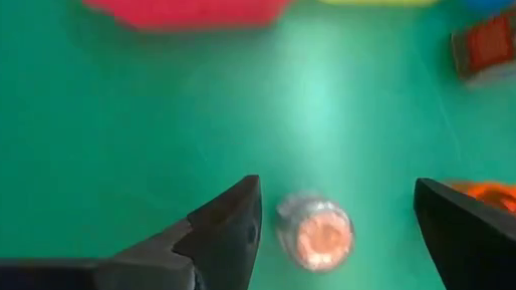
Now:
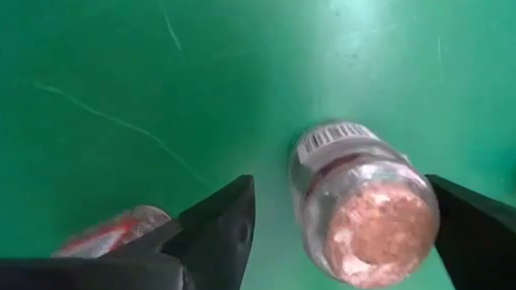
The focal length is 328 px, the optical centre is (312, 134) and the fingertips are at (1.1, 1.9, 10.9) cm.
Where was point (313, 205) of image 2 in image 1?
[290, 232]
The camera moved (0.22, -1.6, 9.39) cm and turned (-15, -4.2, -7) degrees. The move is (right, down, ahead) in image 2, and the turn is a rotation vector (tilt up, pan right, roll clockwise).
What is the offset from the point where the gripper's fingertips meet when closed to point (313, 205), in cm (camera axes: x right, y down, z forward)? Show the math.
In image 1: (290, 232)
Lens distortion: small
With the camera's turn undone = (290, 232) rotated by (15, 4.2, 7) degrees = (308, 142)
Shift in y = 142 - 205 = -63 px
Pixels from centre = 142 - 134 = 8 px
Depth = (focal length · move down - pixels from centre · move ahead) / shift = (328 · (-1.6) - 8 · 9.39) / (-63) = (-524.8 - 75.12) / (-63) = -599.92 / (-63) = 9.5 cm
Right of the camera = (x - centre x) · depth / focal length = (313 - 312) · 9.5 / 328 = 0.0 cm
Down from the camera = (y - centre y) · depth / focal length = (205 - 134) · 9.5 / 328 = 2.1 cm
Offset = (right, down, depth) - fingertips = (0.0, 2.1, 9.5) - (1.1, 1.9, 10.9) = (-1.1, 0.2, -1.4) cm
Between the fingers? yes
